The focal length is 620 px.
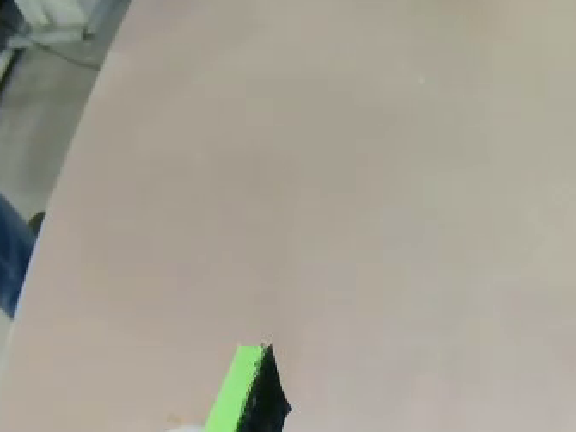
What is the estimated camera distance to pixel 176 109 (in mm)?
672

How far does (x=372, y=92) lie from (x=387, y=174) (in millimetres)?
104

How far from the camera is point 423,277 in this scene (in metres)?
0.517

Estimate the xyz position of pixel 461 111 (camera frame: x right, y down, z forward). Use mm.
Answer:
(171, -103, 595)

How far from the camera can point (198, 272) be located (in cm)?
56.6

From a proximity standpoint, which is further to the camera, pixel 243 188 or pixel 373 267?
pixel 243 188

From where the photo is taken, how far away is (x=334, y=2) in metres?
0.710

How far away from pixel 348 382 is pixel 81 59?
1965 millimetres

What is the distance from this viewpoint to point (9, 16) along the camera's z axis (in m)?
2.381

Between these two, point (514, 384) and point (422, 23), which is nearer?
point (514, 384)

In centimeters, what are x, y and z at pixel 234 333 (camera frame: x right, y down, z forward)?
(-4.7, 10.0, 52.9)

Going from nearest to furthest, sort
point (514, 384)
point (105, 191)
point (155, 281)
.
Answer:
point (514, 384), point (155, 281), point (105, 191)

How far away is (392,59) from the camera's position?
64.5cm

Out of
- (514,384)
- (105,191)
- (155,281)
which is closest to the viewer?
(514,384)

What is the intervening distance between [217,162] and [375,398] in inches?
11.08

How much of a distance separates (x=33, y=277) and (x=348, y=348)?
326 millimetres

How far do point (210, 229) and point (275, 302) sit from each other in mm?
100

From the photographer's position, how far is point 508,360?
1.529ft

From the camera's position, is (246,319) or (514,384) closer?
(514,384)

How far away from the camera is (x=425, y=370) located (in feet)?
1.569

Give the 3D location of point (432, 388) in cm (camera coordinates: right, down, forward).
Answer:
(11.0, 13.7, 47.1)

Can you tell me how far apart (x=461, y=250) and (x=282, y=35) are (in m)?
0.333

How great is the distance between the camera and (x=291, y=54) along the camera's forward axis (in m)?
0.680
